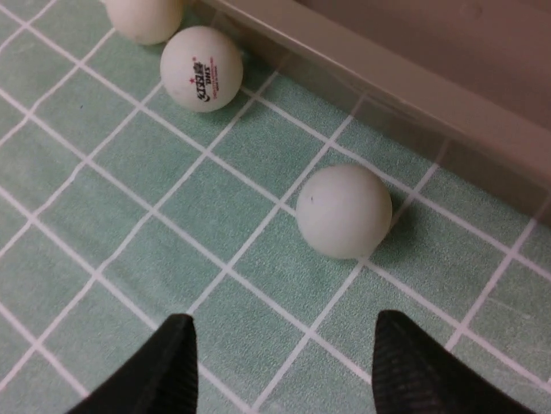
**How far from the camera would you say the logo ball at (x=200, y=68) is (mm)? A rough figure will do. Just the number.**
239

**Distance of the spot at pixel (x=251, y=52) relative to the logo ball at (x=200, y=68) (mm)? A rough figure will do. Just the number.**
42

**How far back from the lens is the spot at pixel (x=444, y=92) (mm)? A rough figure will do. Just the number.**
159

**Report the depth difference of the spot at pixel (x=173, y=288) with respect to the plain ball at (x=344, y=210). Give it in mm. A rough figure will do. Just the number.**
33

